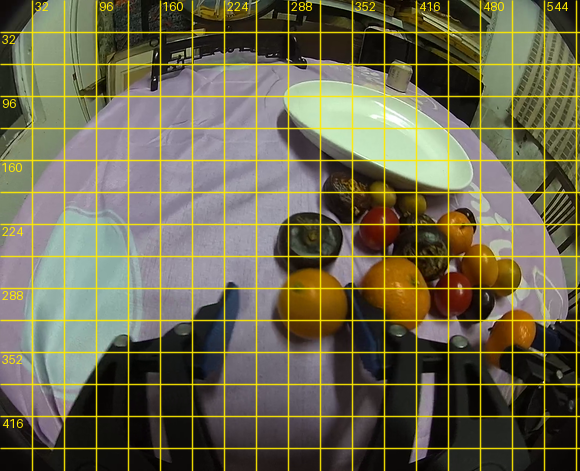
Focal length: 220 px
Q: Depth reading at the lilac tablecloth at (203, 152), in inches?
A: 7.7 inches.
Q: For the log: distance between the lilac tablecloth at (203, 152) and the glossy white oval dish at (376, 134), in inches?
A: 8.4 inches.
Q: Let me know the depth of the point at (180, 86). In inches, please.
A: 13.0 inches.
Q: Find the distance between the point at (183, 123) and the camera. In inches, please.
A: 9.0 inches.
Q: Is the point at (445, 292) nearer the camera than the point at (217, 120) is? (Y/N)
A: Y.
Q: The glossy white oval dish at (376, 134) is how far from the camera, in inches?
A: 10.1 inches.
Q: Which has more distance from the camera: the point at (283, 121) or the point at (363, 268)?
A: The point at (283, 121).
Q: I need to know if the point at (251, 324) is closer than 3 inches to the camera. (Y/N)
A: N.
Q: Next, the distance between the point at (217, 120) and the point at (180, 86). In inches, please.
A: 8.6 inches.
